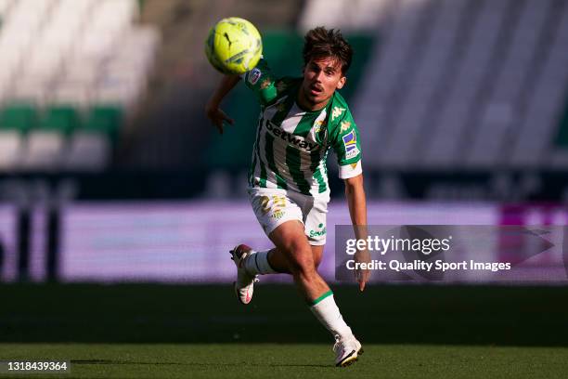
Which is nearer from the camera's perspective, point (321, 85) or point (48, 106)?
point (321, 85)

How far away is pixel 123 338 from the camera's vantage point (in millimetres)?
19937

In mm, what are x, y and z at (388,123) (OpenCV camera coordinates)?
(2022, -1285, 45469)

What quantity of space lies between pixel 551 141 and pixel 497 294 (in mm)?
12374

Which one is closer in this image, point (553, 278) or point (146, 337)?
point (146, 337)

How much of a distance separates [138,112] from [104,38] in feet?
13.7

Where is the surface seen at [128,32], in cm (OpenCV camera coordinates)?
(-344, -346, 5191)

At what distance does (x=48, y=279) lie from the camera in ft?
114

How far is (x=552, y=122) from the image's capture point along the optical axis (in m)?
43.5

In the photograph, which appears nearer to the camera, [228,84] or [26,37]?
[228,84]

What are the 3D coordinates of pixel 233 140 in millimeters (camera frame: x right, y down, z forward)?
(-980, -944, 45500)

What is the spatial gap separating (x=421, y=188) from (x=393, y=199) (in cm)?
54

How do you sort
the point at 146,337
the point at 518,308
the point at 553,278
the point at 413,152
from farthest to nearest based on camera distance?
the point at 413,152
the point at 553,278
the point at 518,308
the point at 146,337

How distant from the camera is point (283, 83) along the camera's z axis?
15187 mm

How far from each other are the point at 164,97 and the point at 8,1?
794 cm

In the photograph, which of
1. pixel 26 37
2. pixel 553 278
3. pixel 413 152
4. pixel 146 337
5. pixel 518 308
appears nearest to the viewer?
pixel 146 337

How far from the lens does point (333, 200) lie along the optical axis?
3534cm

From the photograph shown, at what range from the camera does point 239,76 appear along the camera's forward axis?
15.3 metres

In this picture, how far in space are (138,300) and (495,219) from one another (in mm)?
7131

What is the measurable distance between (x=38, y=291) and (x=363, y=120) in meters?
14.9

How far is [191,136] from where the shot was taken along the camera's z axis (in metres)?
46.8

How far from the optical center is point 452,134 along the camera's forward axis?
145 feet

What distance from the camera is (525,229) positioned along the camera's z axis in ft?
109
